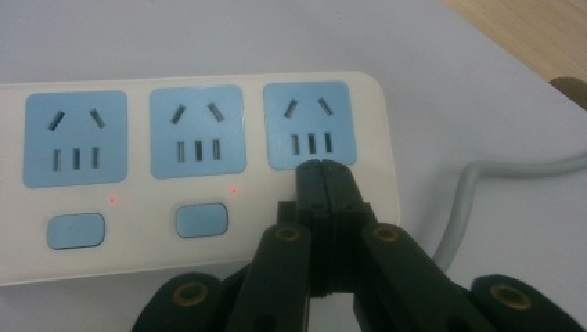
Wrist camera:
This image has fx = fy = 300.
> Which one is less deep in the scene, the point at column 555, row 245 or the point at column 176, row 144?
point at column 176, row 144
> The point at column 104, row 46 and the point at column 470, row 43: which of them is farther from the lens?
point at column 470, row 43
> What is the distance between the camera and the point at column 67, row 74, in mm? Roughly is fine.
140
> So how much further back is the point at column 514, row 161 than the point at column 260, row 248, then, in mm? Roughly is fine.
90
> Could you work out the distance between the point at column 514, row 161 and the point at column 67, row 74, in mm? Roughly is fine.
227
